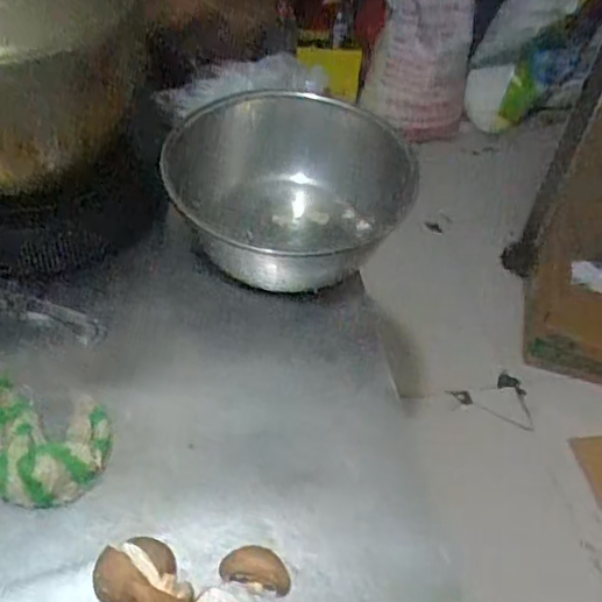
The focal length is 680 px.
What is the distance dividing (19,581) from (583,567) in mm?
1310

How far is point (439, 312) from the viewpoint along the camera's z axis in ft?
6.202

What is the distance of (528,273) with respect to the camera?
1910 mm

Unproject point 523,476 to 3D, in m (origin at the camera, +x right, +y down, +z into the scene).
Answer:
(0.533, 0.421, 1.661)

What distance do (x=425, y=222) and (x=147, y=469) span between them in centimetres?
156.6

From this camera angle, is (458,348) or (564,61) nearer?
(458,348)

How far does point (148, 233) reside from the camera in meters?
0.798

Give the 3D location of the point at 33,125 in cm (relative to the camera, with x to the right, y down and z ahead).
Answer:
(-26.2, -17.2, 66.2)

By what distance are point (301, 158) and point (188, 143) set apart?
181 millimetres

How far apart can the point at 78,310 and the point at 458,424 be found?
3.882 ft

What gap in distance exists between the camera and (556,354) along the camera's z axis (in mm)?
1745

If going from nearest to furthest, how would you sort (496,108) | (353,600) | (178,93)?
(353,600) < (178,93) < (496,108)

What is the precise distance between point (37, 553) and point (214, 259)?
1.194 feet

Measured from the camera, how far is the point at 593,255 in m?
1.895

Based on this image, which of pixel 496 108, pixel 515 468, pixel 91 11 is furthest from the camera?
pixel 496 108

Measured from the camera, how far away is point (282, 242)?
89.4cm

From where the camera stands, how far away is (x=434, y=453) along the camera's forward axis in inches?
66.05

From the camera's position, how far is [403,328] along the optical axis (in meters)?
1.800

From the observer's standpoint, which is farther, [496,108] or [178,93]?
[496,108]

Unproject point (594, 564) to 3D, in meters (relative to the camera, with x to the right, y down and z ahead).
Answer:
(0.639, 0.572, 1.518)

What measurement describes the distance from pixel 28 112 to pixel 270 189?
0.374m

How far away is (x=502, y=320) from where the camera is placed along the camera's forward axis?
1.880 meters

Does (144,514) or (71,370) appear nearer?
(144,514)
